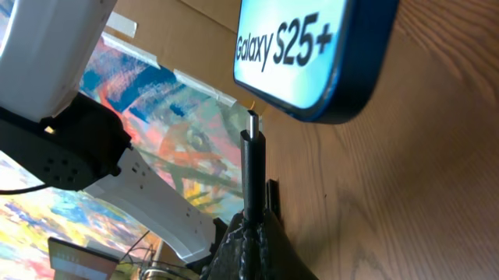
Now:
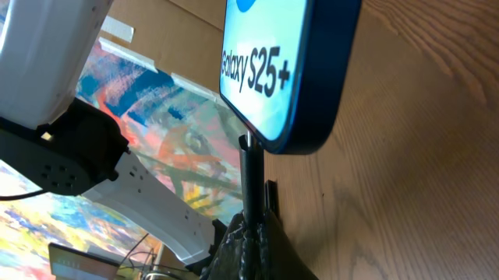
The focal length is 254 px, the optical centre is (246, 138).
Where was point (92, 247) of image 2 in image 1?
[91, 242]
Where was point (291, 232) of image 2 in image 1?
[291, 233]
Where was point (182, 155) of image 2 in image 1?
[183, 152]
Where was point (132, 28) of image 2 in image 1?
[135, 23]
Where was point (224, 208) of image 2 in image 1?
[225, 206]
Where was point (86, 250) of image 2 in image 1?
[85, 245]
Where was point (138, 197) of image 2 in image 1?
[139, 195]
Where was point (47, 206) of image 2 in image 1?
[47, 200]
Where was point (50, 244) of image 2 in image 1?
[49, 238]
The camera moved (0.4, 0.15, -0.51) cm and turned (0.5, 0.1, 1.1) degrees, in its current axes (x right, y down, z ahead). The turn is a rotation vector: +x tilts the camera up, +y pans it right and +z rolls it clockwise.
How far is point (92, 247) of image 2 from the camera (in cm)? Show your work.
Same point in image 1: (91, 242)
Lens distortion: small
Corrected for the turn = (91, 242) rotated by (-0.5, -0.1, -1.1) degrees = (92, 248)
Shift in y = 248 - 247 = 1 px, too small to triangulate
Estimated depth: about 176.6 cm
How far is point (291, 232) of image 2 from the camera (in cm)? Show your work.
Same point in image 1: (291, 233)
Lens distortion: small
Corrected for the turn = (291, 233) rotated by (-0.5, -0.1, -1.1) degrees = (293, 235)
Shift in y = 235 - 232 = 3 px, too small to triangulate
Estimated depth: about 48.4 cm
